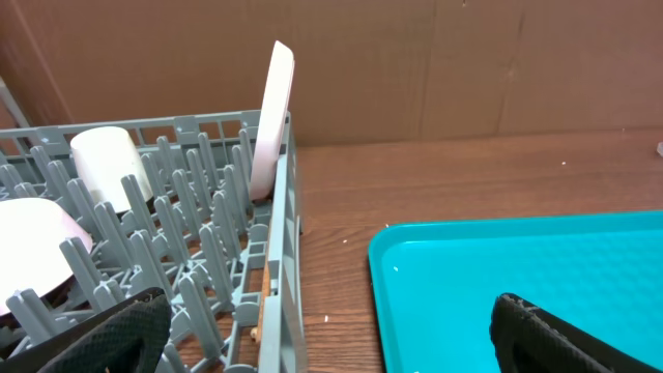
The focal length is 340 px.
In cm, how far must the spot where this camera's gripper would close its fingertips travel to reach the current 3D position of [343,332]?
20.4

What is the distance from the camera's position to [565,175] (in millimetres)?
489

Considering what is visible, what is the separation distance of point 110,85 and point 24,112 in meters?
0.17

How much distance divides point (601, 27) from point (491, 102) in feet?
0.63

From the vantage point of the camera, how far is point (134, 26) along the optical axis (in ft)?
1.69

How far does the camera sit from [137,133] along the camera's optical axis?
482 mm

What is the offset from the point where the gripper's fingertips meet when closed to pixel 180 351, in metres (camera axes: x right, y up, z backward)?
(-0.117, -0.094, -0.165)

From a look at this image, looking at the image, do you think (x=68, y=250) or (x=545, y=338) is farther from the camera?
(x=68, y=250)

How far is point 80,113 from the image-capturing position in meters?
0.58

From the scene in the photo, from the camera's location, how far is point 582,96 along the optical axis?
1.942 feet

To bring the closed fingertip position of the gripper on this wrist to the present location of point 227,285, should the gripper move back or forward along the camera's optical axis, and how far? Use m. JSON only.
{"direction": "forward", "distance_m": 0.190}

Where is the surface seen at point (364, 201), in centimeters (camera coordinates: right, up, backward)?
(4.3, -1.9, -45.5)

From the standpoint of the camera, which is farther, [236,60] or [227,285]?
[236,60]

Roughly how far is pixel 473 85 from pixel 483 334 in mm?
438

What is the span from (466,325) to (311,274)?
15.0 cm

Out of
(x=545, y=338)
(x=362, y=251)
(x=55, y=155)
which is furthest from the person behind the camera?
(x=55, y=155)

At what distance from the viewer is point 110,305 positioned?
0.24 m

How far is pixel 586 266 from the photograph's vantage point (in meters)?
0.33

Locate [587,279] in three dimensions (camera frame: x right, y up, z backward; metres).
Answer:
(0.240, -0.086, -0.312)

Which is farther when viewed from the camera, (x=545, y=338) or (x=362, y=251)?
(x=362, y=251)

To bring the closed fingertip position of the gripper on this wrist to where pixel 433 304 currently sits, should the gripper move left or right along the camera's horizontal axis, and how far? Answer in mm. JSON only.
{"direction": "right", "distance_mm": 91}

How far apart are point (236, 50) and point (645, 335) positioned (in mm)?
590

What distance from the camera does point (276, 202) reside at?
0.26 meters

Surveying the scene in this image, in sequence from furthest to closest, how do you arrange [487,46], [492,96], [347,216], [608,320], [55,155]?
[492,96]
[487,46]
[55,155]
[347,216]
[608,320]

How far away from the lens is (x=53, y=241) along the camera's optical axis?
27.2cm

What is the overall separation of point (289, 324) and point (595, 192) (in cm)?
45.9

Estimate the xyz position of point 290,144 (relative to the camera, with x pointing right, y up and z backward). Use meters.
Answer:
(-0.050, 0.052, -0.404)
